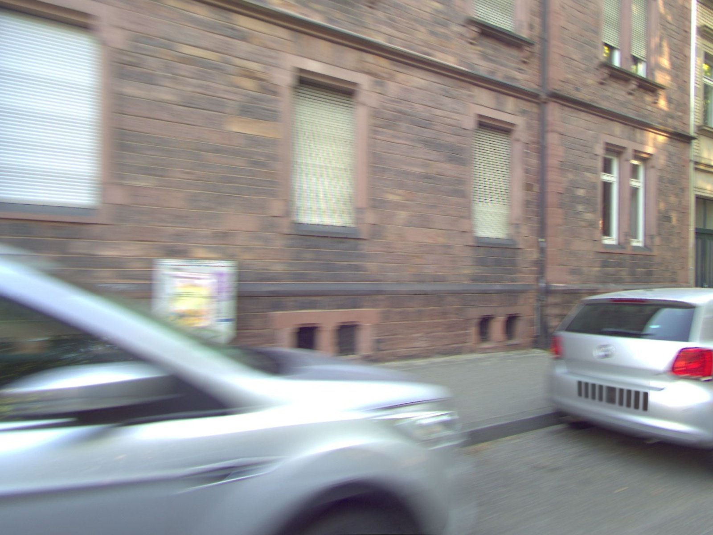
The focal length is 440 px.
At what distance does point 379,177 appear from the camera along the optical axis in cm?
669

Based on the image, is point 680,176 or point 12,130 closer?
point 12,130

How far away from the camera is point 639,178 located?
31.9 feet

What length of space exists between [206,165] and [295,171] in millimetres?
1220

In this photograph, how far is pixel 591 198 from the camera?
28.1 ft

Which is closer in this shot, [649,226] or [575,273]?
[575,273]

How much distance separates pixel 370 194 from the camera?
6.61 m

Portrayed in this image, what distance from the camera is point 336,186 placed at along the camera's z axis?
21.5ft

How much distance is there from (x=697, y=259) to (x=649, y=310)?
10.2m

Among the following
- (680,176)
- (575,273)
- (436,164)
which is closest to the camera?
(436,164)

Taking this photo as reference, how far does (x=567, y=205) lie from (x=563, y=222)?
0.34m

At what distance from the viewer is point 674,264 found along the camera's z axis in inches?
393

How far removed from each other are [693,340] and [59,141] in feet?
21.2

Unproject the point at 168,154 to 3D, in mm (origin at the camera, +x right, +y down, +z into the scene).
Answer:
(-2205, -1280, 5362)

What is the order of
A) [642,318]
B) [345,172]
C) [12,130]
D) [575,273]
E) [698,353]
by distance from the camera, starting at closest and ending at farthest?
1. [698,353]
2. [642,318]
3. [12,130]
4. [345,172]
5. [575,273]

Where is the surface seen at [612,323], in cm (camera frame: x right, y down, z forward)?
(227, 48, 374)

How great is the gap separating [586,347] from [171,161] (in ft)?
16.2

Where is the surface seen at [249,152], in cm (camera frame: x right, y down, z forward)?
(-138, -143, 582)

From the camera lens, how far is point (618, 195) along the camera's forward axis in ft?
30.0

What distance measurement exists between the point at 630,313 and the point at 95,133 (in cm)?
575

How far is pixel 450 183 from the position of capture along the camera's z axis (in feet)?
23.9

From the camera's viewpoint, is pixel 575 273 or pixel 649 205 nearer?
pixel 575 273

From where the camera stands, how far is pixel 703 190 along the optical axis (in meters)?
11.0
